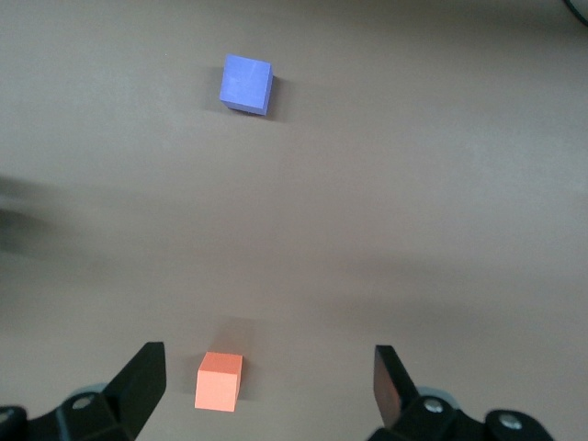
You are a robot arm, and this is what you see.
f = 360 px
left or right to line up w/ the blue block seen at (248, 77)?

left

How far ahead of the fingertips, along the approach axis, is the blue block seen at (248, 77)? No need to be exact.

approximately 333 mm

What is the vertical displacement of the blue block seen at (248, 77) from the gripper axis in the tool frame? No need to be exact.

up: 214 mm

